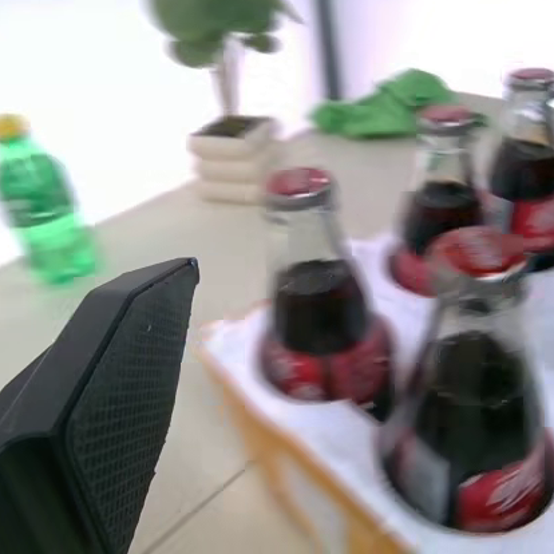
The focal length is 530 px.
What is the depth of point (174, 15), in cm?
51.7
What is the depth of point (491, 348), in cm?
16.3
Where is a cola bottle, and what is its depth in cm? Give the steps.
Position in the image: (325, 351)
Edges: (326, 171), (326, 400)
Size in the image = 400 - 171 = 229 px
Actual size ≈ 9.7 cm
Distance from the camera = focal length · actual size / size in the image = 530 · 9.7 / 229 = 22.4 cm
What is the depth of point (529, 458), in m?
0.177
